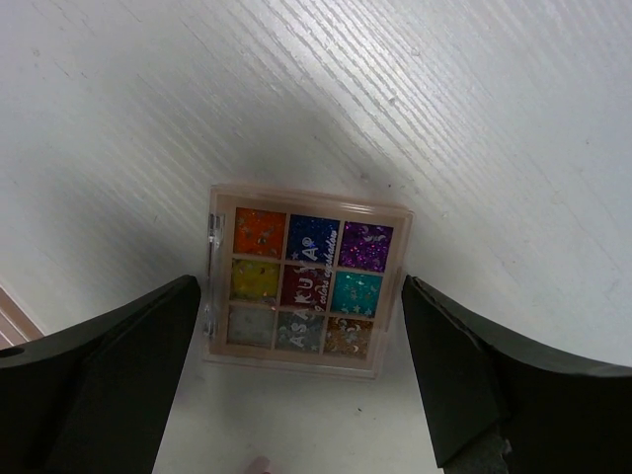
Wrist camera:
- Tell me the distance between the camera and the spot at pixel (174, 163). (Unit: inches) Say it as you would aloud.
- Five inches
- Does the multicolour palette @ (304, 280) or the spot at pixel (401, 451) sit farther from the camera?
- The spot at pixel (401, 451)
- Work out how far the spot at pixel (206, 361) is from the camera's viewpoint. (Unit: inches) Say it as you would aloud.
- Six inches
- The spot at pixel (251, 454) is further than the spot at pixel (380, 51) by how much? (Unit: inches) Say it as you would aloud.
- Two inches
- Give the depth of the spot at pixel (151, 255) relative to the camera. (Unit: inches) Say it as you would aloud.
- Six inches
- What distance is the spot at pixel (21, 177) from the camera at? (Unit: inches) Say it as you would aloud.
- Five inches
